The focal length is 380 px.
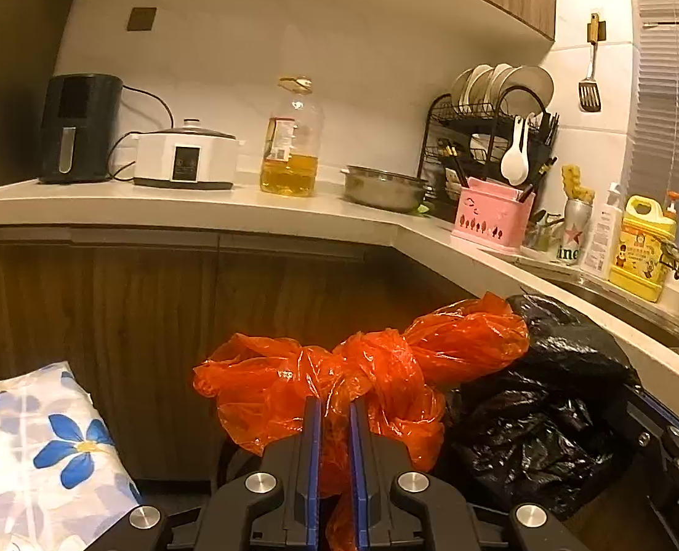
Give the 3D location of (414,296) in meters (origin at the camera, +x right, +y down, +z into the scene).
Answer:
(0.142, 0.038, 0.712)

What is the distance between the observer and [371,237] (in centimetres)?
74.8

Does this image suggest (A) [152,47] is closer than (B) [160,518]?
No

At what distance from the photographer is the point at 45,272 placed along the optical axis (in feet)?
1.892

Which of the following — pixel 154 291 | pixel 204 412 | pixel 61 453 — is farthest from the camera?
pixel 204 412

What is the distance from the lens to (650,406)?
0.355 ft

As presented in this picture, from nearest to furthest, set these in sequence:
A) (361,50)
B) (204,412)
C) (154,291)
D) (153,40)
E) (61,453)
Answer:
1. (61,453)
2. (154,291)
3. (204,412)
4. (153,40)
5. (361,50)

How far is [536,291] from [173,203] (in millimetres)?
580

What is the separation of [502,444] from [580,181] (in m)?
1.061

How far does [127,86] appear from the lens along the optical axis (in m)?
0.962

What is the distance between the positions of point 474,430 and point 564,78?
4.145 ft

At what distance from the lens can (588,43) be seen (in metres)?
0.834

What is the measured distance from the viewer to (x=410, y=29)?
1183mm

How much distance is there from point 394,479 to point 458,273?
503 mm

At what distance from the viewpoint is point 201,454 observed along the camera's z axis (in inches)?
31.73

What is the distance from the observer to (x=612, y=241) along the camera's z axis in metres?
0.735

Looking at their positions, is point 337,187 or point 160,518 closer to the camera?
point 160,518

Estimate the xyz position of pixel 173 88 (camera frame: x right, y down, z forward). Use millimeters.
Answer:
(-513, -604, 1016)

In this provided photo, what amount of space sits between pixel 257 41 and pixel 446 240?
3.034ft

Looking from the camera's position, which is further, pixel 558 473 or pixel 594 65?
pixel 594 65

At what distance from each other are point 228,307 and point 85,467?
49.2 centimetres

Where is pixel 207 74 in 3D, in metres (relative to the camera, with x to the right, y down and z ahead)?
(-0.412, -0.652, 1.040)

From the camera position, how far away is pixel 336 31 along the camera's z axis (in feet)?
3.670
